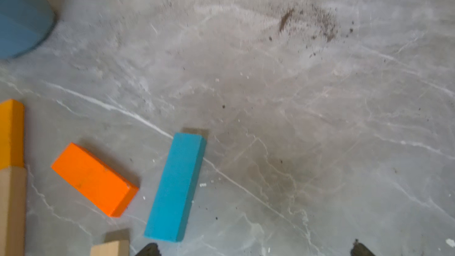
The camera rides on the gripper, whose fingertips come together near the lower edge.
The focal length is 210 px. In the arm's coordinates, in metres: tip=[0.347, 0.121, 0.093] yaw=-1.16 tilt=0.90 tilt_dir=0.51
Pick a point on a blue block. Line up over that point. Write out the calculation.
Blue block: pixel (170, 210)
Where the gripper would land: (263, 248)
Gap right in the image ~ -0.079 m
Gap up in the image ~ 0.027 m
Image right, in the arm's axes = (cos(yaw), sin(yaw)) = (cos(-1.16), sin(-1.16)) = (0.399, -0.917)
Image up, in the arm's axes = (-sin(yaw), cos(yaw)) = (0.917, 0.399)
Move = gap right * image right + gap up * image up = -0.079 * (0.399, -0.917) + 0.027 * (0.917, 0.399) = (-0.007, 0.083) m
New position = tip + move = (0.347, 0.121) + (-0.007, 0.083) = (0.340, 0.204) m
Length of the move = sqrt((-0.007)**2 + 0.083**2) = 0.083 m
Lined up before moving (within 0.02 m)? 0.083 >= 0.02, so no
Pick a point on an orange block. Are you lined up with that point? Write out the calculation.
Orange block: pixel (90, 177)
Where the gripper would land: (263, 248)
Gap right in the image ~ -0.166 m
Gap up in the image ~ 0.056 m
Image right, in the arm's axes = (cos(yaw), sin(yaw)) = (cos(-1.16), sin(-1.16)) = (0.399, -0.917)
Image up, in the arm's axes = (-sin(yaw), cos(yaw)) = (0.917, 0.399)
Move = gap right * image right + gap up * image up = -0.166 * (0.399, -0.917) + 0.056 * (0.917, 0.399) = (-0.015, 0.175) m
New position = tip + move = (0.347, 0.121) + (-0.015, 0.175) = (0.332, 0.296) m
Length of the move = sqrt((-0.015)**2 + 0.175**2) = 0.176 m
Lined up (within 0.02 m)? 0.176 >= 0.02, so no
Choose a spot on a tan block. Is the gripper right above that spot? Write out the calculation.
Tan block: pixel (8, 236)
Where the gripper would land: (263, 248)
Gap right in the image ~ -0.229 m
Gap up in the image ~ 0.007 m
Image right, in the arm's axes = (cos(yaw), sin(yaw)) = (cos(-1.16), sin(-1.16)) = (0.399, -0.917)
Image up, in the arm's axes = (-sin(yaw), cos(yaw)) = (0.917, 0.399)
Move = gap right * image right + gap up * image up = -0.229 * (0.399, -0.917) + 0.007 * (0.917, 0.399) = (-0.085, 0.213) m
New position = tip + move = (0.347, 0.121) + (-0.085, 0.213) = (0.262, 0.334) m
Length of the move = sqrt((-0.085)**2 + 0.213**2) = 0.229 m
Lined up (within 0.02 m)? 0.229 >= 0.02, so no
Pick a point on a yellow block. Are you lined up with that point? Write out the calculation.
Yellow block: pixel (4, 142)
Where the gripper would land: (263, 248)
Gap right in the image ~ -0.276 m
Gap up in the image ~ 0.092 m
Image right, in the arm's axes = (cos(yaw), sin(yaw)) = (cos(-1.16), sin(-1.16)) = (0.399, -0.917)
Image up, in the arm's axes = (-sin(yaw), cos(yaw)) = (0.917, 0.399)
Move = gap right * image right + gap up * image up = -0.276 * (0.399, -0.917) + 0.092 * (0.917, 0.399) = (-0.026, 0.290) m
New position = tip + move = (0.347, 0.121) + (-0.026, 0.290) = (0.321, 0.411) m
Length of the move = sqrt((-0.026)**2 + 0.290**2) = 0.291 m
Lined up (within 0.02 m)? 0.291 >= 0.02, so no
